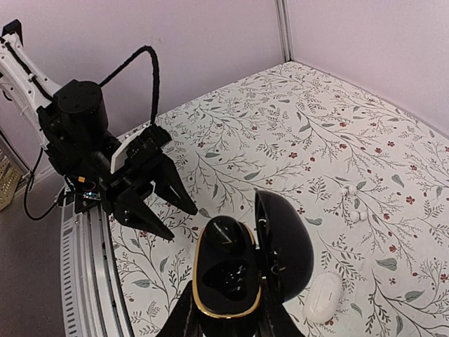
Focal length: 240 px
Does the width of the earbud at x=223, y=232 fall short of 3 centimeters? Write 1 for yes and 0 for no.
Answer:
1
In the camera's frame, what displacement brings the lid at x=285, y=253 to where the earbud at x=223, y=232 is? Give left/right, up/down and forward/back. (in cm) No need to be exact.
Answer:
Left by 2 centimeters, then up by 0 centimeters, then forward by 2 centimeters.
